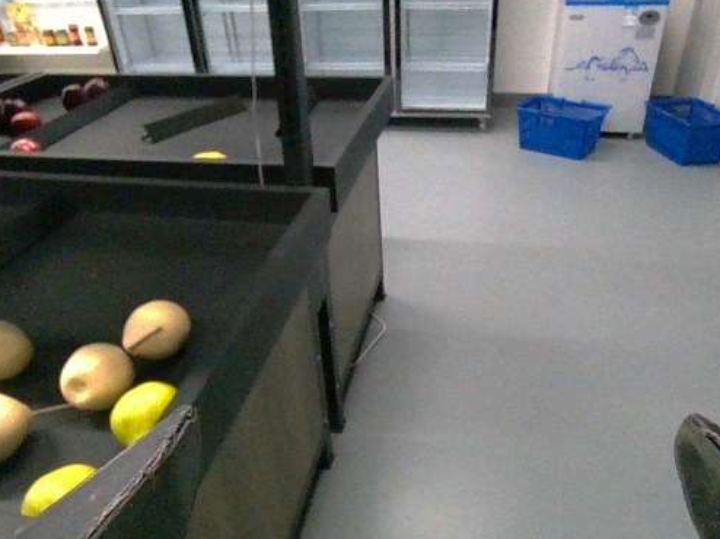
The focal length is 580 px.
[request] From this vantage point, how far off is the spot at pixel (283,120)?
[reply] Approximately 108.4 cm.
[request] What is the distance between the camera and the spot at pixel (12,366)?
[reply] Approximately 78.4 cm.
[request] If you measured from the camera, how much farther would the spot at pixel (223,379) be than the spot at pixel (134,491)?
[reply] Approximately 58.6 cm.
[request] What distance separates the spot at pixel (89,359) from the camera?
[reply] Approximately 73.1 cm.
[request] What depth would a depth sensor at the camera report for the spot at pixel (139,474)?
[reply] Approximately 8.0 cm.
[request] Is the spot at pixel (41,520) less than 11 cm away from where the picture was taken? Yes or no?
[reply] Yes.
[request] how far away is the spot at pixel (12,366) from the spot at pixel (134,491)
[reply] Approximately 83.4 cm.
